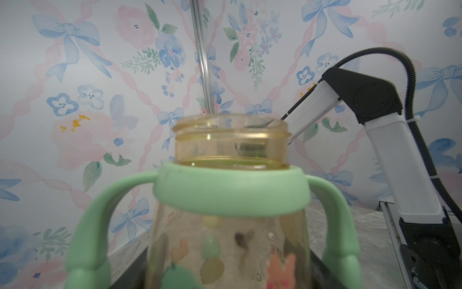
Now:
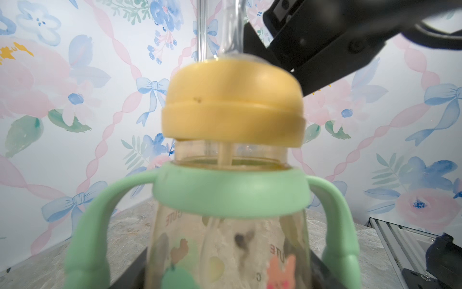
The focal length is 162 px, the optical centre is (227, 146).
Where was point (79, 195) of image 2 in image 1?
[130, 211]
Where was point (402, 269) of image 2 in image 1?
[400, 245]
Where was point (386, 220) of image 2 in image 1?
[394, 201]
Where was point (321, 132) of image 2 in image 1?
[319, 129]
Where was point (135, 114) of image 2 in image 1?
[160, 142]
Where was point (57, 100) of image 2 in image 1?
[107, 146]
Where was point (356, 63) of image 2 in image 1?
moved
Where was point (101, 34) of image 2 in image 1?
[128, 90]
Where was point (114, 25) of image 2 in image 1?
[136, 80]
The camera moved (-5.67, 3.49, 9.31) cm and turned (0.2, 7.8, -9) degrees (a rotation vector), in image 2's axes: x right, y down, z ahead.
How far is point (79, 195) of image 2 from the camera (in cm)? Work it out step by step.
In image 1: (130, 211)
Lens distortion: small, but non-square pixels can throw off triangulation
Depth: about 44.6 cm
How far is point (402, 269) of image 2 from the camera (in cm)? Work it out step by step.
In image 1: (400, 245)
Lens distortion: small, but non-square pixels can throw off triangulation
Depth: about 35.3 cm
